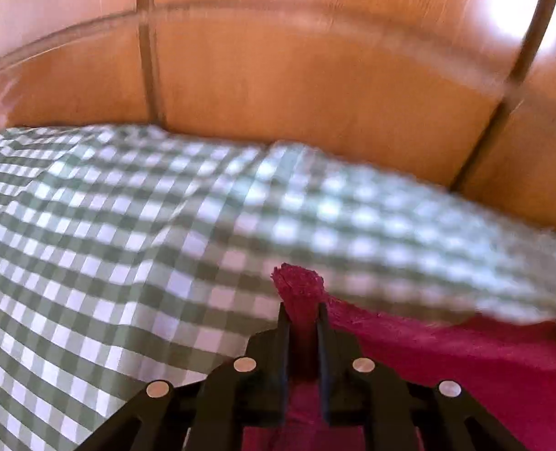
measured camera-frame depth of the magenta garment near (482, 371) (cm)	12.7
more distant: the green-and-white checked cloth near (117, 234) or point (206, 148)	point (206, 148)
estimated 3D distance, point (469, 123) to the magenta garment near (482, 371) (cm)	25.1
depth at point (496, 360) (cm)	12.8
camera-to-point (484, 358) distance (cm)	13.1
